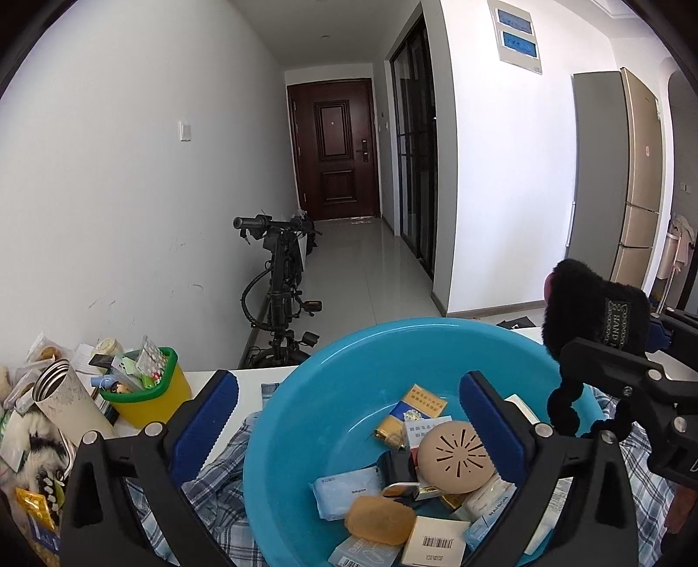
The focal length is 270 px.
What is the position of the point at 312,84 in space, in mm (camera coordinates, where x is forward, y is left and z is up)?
(2965, 526, 3032)

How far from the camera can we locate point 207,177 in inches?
43.59

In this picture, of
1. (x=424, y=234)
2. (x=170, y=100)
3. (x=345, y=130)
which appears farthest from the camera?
(x=345, y=130)

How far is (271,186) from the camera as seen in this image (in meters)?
2.31

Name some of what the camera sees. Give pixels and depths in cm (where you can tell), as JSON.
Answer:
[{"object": "amber soap bar", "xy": [380, 519], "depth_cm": 16.8}, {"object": "tan round puff case", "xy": [456, 452], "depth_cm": 20.7}, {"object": "small black box", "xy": [395, 465], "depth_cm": 21.1}, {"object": "blue plastic basin", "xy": [332, 393], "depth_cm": 28.9}, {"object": "bicycle", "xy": [279, 288], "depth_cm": 100.1}, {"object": "metal tumbler", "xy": [66, 399]}]

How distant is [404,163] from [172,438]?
3047mm

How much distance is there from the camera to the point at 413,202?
256.3cm

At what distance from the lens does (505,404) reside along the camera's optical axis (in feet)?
0.26

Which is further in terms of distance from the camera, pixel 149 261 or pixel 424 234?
pixel 424 234

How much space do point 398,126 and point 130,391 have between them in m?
3.20

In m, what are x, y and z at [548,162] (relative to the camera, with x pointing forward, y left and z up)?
(1.138, -1.213, 0.799)

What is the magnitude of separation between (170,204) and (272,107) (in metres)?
2.21

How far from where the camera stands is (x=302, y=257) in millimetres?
2526

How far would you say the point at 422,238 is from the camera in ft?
7.99

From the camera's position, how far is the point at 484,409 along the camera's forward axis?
8.5 centimetres

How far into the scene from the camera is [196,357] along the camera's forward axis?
3.108 ft

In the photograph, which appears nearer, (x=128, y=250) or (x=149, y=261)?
(x=128, y=250)

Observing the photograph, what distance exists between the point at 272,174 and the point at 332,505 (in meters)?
2.69
